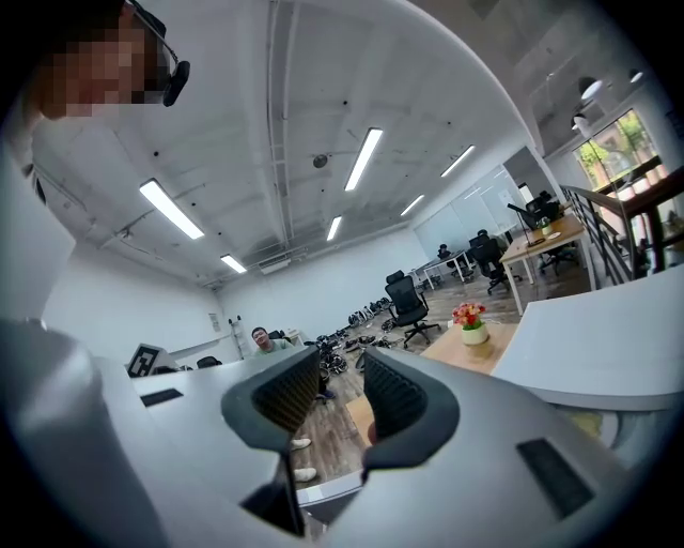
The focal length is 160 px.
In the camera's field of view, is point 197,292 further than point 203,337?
Yes

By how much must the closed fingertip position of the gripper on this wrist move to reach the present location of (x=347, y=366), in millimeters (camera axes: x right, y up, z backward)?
(90, -1668, -2558)

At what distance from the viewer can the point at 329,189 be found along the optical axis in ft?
11.780

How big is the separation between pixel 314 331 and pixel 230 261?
10.484 ft

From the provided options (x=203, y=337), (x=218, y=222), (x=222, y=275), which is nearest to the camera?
(x=218, y=222)

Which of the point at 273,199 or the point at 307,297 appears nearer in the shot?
the point at 273,199

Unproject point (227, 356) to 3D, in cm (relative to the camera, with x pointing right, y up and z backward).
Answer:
(-318.8, -235.6, -356.4)

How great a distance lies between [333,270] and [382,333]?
2.729 metres

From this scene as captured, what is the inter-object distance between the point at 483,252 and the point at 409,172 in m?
3.428

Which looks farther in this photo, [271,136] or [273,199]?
[273,199]

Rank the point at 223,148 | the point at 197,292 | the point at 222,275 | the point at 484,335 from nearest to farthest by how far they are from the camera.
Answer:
the point at 484,335, the point at 223,148, the point at 197,292, the point at 222,275

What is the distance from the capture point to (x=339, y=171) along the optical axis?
10.356 feet

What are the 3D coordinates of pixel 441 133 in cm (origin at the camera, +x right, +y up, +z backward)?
(244.0, 341.0, -288.7)

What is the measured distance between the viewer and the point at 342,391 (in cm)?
197.3

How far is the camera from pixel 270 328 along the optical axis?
15.296 ft

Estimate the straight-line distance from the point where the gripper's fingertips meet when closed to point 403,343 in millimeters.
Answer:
2842

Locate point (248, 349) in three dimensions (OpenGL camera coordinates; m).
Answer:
(-2.965, -2.452, -4.344)

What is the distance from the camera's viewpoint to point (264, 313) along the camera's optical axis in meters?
4.731

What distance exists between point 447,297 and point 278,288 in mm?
4832

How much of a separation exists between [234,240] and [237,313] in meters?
2.493

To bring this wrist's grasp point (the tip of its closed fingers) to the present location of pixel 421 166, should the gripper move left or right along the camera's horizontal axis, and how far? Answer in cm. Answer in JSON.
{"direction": "right", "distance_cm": 235.8}

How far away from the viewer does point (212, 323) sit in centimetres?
365.8

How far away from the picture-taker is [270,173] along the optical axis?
2.246 metres

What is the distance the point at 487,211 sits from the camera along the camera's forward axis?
354.6 centimetres

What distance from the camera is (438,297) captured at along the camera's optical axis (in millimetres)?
3817

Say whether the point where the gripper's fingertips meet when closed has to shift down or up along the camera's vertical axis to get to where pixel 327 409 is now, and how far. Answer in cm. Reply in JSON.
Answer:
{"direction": "down", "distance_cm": 169.6}

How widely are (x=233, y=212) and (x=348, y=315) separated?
14.081 feet
